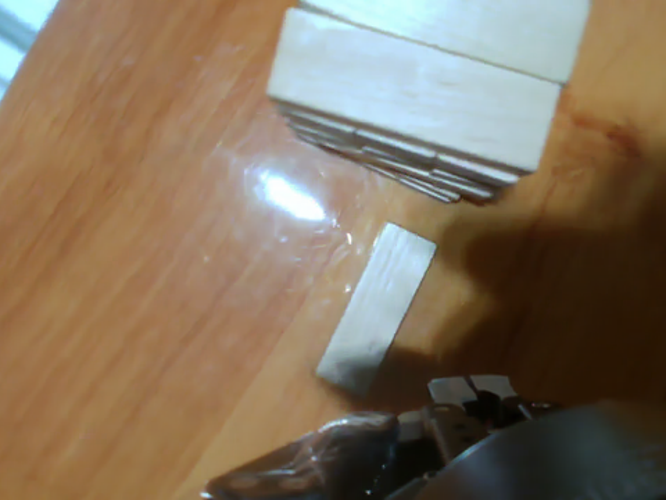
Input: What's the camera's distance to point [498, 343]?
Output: 11.3in
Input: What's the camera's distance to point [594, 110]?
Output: 11.0in
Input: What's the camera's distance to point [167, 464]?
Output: 11.6in
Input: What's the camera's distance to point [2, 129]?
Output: 11.5in
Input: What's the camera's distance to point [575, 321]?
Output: 11.2in
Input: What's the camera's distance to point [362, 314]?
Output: 11.4in
